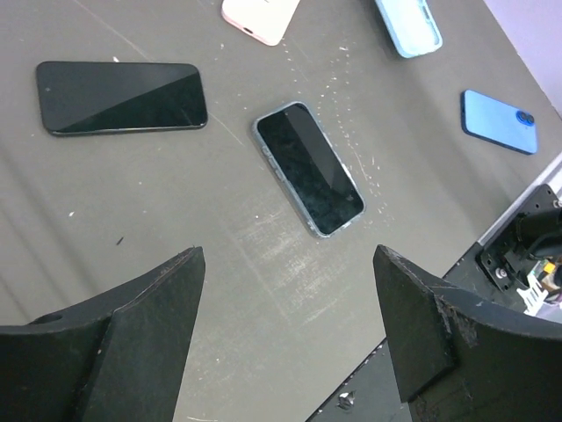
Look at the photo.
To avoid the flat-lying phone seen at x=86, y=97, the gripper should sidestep right.
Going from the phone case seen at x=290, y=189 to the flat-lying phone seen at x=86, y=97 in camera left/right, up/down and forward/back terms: 7.5 inches left, 3.3 inches up and 2.3 inches back.
